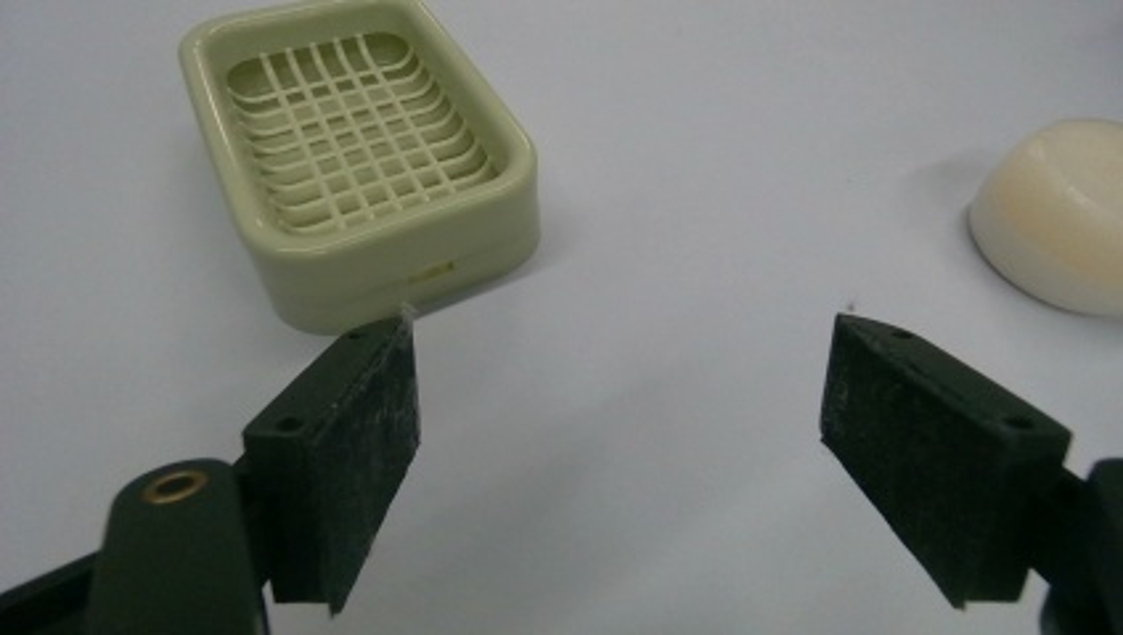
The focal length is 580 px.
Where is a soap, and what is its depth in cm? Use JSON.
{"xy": [1055, 210], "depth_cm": 17.4}
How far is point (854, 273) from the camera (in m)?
0.193
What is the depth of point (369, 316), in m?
0.166
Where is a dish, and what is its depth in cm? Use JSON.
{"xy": [358, 152], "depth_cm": 18.8}
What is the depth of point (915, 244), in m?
0.203
